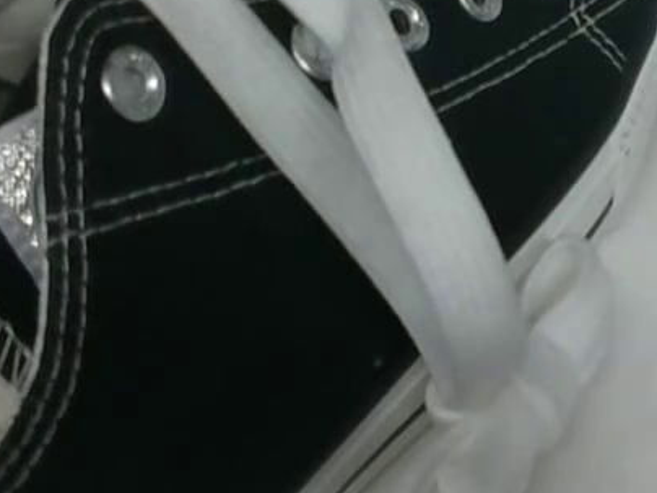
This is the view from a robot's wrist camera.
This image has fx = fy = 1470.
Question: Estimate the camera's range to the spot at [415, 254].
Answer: It's 0.215 meters away.

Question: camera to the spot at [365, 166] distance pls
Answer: 0.217 meters from the camera.

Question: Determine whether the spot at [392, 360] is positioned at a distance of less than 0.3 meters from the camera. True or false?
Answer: True

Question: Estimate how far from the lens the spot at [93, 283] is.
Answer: I'd estimate 0.202 meters.

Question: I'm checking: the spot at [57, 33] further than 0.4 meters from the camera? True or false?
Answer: False

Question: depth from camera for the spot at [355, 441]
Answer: About 0.231 meters.

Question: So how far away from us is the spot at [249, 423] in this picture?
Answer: Its depth is about 0.215 meters.

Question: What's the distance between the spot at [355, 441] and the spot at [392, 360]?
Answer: About 0.014 meters apart.

